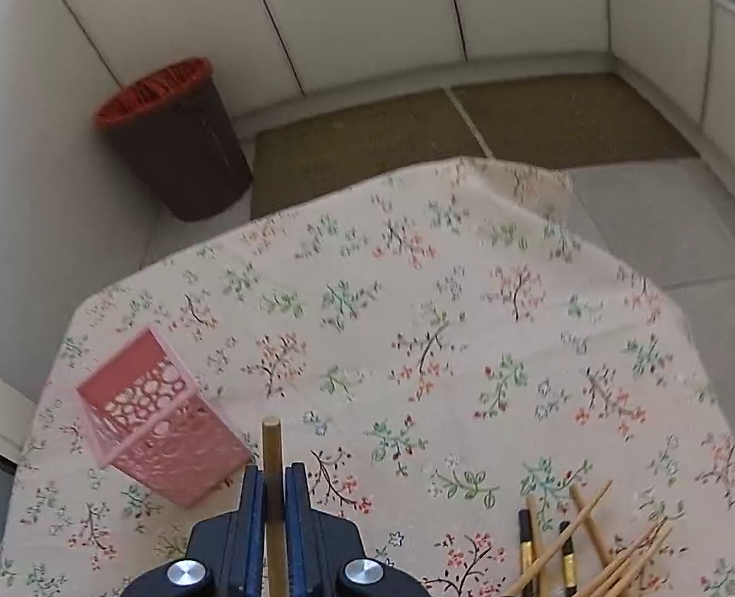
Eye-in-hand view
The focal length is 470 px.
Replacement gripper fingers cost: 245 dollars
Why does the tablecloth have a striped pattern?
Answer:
The tablecloth isn't striped; it has a pattern of small floral sprigs.
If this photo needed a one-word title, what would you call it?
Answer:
Tidying
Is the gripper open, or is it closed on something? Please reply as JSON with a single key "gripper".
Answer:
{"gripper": "closed"}
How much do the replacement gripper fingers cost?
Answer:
245 dollars
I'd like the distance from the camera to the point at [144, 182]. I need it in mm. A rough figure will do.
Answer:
1005 mm
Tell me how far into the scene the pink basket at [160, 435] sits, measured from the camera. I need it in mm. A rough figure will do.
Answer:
249 mm
